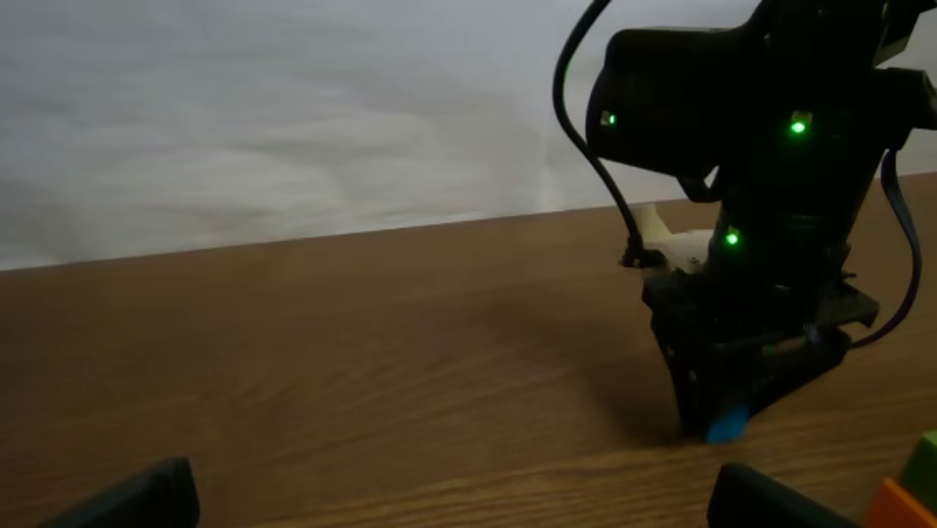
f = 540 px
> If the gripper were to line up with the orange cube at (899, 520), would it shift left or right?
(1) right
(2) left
(1)
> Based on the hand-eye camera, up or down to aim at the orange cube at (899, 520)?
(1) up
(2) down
(2)
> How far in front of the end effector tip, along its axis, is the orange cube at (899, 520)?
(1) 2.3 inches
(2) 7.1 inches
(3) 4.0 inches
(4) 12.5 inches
(3)
